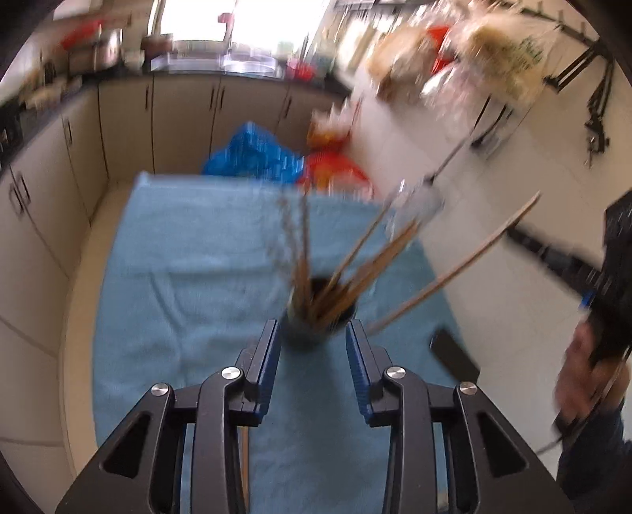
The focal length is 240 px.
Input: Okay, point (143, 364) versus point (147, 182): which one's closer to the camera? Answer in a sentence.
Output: Point (143, 364) is closer.
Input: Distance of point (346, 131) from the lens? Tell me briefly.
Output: 1107 mm.
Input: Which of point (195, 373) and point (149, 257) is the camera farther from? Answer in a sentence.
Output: It would be point (149, 257).
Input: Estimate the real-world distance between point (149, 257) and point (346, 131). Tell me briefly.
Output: roughly 1112 mm
